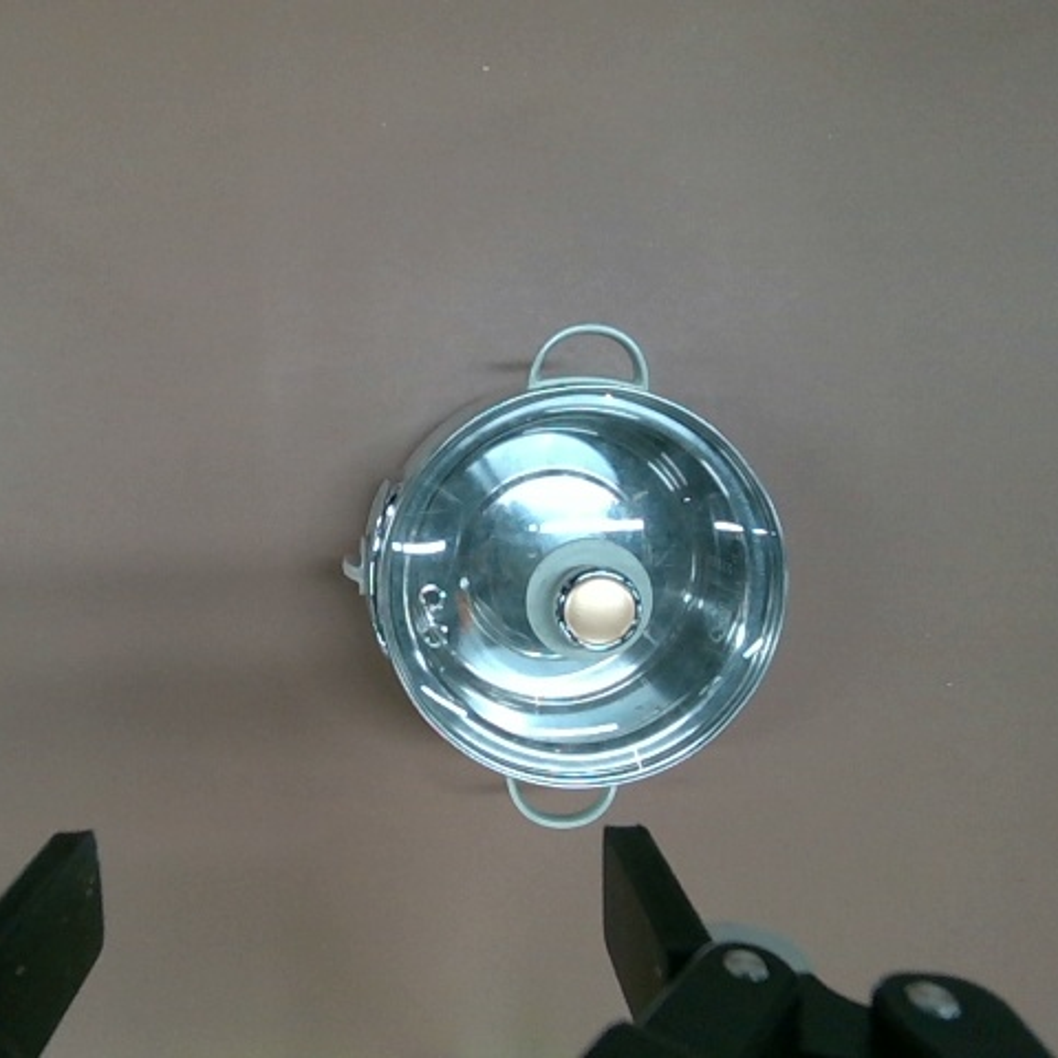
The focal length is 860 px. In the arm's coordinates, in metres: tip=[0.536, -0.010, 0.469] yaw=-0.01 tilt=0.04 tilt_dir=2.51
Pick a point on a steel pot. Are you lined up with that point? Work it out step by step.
Steel pot: pixel (567, 571)
Spot straight below the gripper: (404, 577)
Gap right in the picture ~ 0.089 m
Gap up in the picture ~ 0.010 m
Picture right, in the arm's axes = (cos(yaw), sin(yaw)) = (cos(-0.01), sin(-0.01)) = (1.000, -0.010)
Picture up, in the arm's axes = (-sin(yaw), cos(yaw)) = (0.010, 1.000)
Move = gap right * picture right + gap up * picture up = 0.089 * (1.000, -0.010) + 0.010 * (0.010, 1.000) = (0.089, 0.009) m
Target = tip + move = (0.536, -0.010) + (0.089, 0.009) = (0.625, -0.001) m
Length of the move = sqrt(0.089**2 + 0.009**2) = 0.089 m
Lined up (within 0.02 m)? 0.089 >= 0.02, so no
